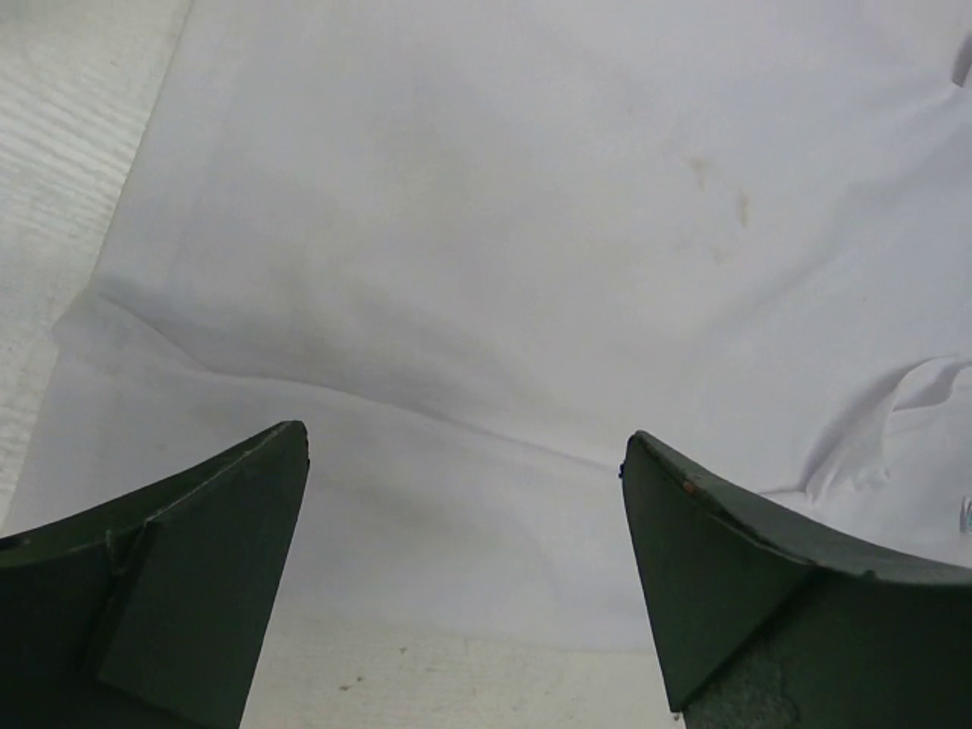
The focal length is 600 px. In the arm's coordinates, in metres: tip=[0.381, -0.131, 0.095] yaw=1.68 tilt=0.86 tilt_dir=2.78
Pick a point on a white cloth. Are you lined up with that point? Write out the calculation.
White cloth: at (483, 239)
Going straight down, the gripper lands at: (370, 389)
Offset right in the picture ~ 0.045 m
Offset up in the picture ~ 0.055 m
Picture right, in the arm's axes = (cos(yaw), sin(yaw)) = (cos(1.68), sin(1.68)) = (-0.109, 0.994)
Picture up, in the arm's axes = (-sin(yaw), cos(yaw)) = (-0.994, -0.109)
Move = offset right * picture right + offset up * picture up = 0.045 * (-0.109, 0.994) + 0.055 * (-0.994, -0.109) = (-0.060, 0.039) m
Goal = tip + move = (0.381, -0.131) + (-0.060, 0.039) = (0.321, -0.092) m
Length of the move = sqrt((-0.060)**2 + 0.039**2) = 0.072 m
Lined up (within 0.02 m)? 0.072 >= 0.02, so no
